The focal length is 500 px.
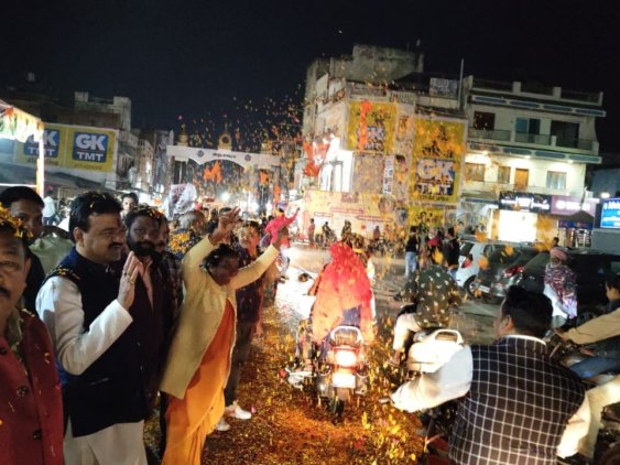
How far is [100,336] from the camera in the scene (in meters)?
2.43

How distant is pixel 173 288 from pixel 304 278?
3.22 m

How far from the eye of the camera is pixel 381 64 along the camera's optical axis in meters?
43.7

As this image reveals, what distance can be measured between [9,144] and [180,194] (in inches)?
1047

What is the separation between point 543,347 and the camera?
8.80ft

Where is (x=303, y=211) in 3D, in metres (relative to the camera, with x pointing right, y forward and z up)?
(-0.45, 32.60, 1.40)

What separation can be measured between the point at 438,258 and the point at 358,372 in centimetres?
1109

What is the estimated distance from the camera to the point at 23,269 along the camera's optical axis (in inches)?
77.5

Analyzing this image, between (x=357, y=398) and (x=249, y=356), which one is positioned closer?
(x=357, y=398)

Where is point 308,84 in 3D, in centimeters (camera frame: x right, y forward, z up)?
(-15, 5010, 1473)

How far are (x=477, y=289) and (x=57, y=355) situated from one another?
43.6ft

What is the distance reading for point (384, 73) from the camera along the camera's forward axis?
4360 centimetres

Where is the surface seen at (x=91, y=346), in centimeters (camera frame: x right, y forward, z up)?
(-108, 244, -56)

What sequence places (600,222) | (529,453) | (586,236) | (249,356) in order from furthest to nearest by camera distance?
(586,236)
(600,222)
(249,356)
(529,453)

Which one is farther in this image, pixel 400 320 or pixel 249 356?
pixel 249 356

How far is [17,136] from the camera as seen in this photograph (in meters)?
8.93

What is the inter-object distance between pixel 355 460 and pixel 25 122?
827cm

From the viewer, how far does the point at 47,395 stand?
191cm

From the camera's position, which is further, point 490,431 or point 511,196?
point 511,196

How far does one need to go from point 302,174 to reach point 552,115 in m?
20.4

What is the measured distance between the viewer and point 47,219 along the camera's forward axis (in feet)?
44.5

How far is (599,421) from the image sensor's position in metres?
4.79

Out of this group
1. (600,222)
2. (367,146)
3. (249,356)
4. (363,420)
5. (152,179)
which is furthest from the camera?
(152,179)
